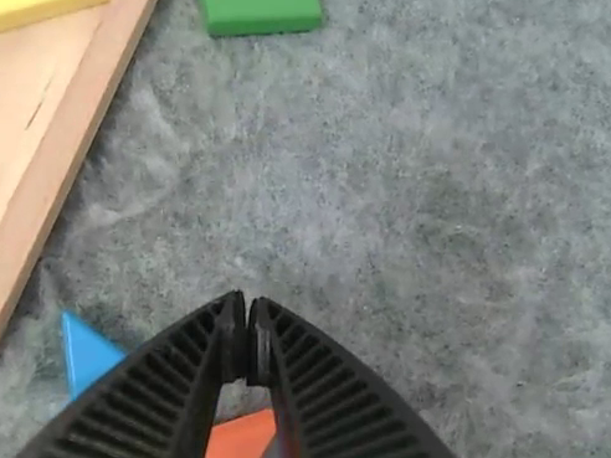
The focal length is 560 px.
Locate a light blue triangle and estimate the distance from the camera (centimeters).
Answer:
[87,353], 13.6 centimeters

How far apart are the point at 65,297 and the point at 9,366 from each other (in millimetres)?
21

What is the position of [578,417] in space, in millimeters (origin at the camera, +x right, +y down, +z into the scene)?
(81, 56, 176)

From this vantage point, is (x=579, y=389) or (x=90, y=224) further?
(x=579, y=389)

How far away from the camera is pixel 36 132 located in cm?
14.9

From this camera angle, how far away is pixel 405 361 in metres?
0.167

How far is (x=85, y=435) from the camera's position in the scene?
84 millimetres

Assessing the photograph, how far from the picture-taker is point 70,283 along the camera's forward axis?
14.7cm

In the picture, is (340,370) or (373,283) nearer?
(340,370)

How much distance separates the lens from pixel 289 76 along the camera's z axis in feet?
0.573

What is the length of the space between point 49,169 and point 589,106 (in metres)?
0.176

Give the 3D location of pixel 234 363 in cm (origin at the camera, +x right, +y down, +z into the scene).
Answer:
(-1.5, 2.8, 11.7)

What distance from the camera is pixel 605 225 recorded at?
19.3 centimetres

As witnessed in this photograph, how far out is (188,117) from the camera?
164mm

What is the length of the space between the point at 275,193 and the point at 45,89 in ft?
0.232

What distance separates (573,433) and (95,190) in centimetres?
15.6

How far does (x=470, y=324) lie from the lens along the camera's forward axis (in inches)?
6.83

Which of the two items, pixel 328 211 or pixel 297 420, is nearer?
pixel 297 420
